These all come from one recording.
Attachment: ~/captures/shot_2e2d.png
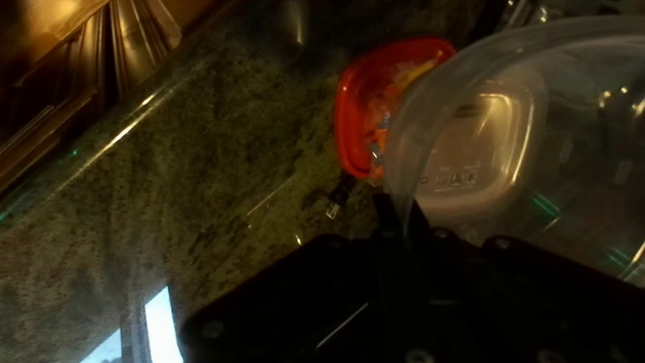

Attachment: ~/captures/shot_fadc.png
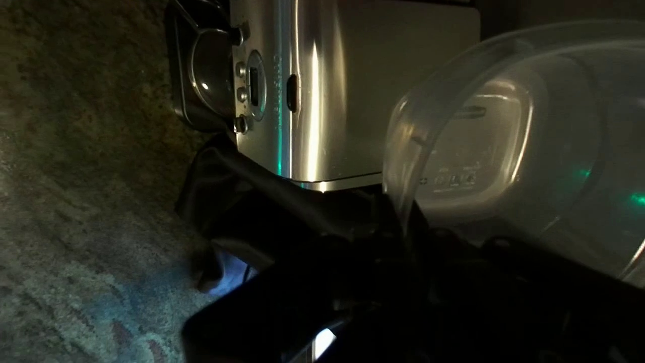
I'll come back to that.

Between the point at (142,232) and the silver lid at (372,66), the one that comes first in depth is the silver lid at (372,66).
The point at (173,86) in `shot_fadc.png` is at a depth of 554 mm.
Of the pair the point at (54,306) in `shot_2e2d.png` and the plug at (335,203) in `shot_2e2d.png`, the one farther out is the plug at (335,203) in `shot_2e2d.png`.
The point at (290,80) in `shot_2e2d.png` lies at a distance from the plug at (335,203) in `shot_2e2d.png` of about 177 mm.
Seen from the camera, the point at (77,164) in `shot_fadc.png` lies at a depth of 524 mm.
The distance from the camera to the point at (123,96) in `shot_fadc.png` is 531 mm.
